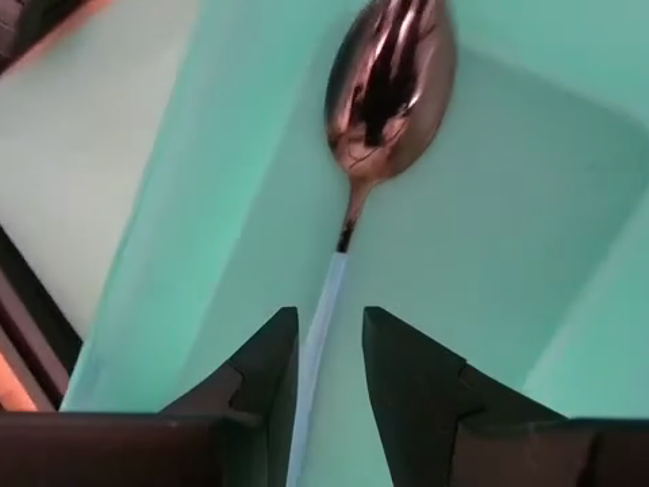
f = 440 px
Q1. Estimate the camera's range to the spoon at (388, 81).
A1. 5.3 inches

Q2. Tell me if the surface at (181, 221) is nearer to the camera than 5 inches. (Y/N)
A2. N

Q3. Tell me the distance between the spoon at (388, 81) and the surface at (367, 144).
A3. 0.8 inches

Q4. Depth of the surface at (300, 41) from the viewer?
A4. 5.8 inches

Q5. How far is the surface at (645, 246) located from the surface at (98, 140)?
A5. 7.2 inches

